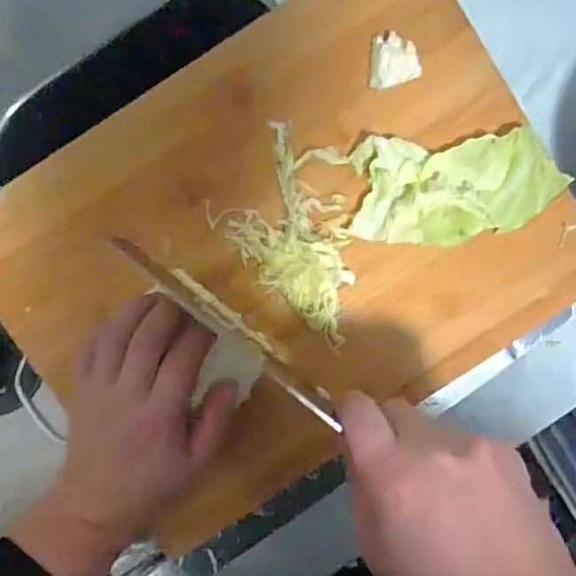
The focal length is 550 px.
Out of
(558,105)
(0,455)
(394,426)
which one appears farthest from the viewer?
(0,455)

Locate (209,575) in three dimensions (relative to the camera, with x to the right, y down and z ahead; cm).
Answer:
(-5.9, 21.5, 41.3)

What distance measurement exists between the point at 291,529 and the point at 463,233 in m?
0.25

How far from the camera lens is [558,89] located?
41.1cm

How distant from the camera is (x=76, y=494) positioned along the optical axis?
320 mm

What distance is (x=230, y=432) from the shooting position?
38.7 cm

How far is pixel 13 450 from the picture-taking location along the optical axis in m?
0.62

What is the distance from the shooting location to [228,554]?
1.359ft

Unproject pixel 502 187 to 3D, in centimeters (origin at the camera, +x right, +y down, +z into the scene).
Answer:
(14.4, -6.8, 37.2)

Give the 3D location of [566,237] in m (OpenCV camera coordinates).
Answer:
(0.194, -0.036, 0.384)

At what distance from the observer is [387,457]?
25.0 centimetres

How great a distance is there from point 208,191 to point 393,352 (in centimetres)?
17.3

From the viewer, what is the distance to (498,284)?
39.3 centimetres

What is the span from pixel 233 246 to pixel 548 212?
221 millimetres

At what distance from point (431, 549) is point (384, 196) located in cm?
22.0

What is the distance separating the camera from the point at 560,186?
38.0 centimetres

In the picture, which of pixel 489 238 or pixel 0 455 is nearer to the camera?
pixel 489 238

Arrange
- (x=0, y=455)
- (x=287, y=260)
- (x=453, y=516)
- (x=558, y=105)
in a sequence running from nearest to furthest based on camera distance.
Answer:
(x=453, y=516)
(x=287, y=260)
(x=558, y=105)
(x=0, y=455)

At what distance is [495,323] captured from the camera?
393mm

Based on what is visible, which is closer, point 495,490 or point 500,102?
point 495,490

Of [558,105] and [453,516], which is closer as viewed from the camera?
[453,516]

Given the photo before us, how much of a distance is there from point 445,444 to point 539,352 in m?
0.20

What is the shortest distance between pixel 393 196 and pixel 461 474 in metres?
0.19
